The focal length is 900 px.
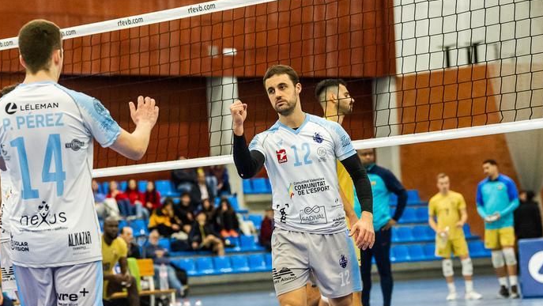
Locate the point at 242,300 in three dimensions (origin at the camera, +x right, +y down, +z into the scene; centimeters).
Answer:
(-58, 295, 1802)

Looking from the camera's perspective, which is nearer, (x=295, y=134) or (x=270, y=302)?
(x=295, y=134)

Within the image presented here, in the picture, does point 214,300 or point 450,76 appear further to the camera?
point 450,76

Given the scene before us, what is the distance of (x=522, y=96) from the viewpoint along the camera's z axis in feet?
65.3

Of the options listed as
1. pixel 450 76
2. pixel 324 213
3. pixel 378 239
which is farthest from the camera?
pixel 450 76

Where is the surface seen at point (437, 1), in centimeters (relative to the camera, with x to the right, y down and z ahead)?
(430, -391, 2334)

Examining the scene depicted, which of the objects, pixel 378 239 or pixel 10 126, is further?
pixel 378 239

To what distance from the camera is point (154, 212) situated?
68.1 feet

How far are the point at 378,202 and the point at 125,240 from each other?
4.83 m

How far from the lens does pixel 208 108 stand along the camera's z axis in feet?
79.8

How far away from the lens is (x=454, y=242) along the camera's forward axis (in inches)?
637

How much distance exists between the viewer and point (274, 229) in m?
6.34

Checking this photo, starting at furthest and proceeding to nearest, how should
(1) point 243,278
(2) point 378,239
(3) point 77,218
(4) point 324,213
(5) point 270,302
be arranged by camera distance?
(1) point 243,278, (5) point 270,302, (2) point 378,239, (4) point 324,213, (3) point 77,218

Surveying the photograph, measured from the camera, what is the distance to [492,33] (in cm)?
2274

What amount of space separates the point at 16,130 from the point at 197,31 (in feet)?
62.0

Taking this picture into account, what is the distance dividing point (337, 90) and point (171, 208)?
13806 mm

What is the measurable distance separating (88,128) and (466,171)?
2229cm

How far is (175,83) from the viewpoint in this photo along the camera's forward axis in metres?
23.6

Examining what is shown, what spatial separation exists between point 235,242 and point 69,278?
682 inches

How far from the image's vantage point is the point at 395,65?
24.9 metres

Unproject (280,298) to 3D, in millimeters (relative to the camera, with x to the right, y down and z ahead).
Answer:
(58, 966, 5996)

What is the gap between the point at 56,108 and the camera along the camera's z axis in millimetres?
4504

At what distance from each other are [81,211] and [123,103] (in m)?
17.2
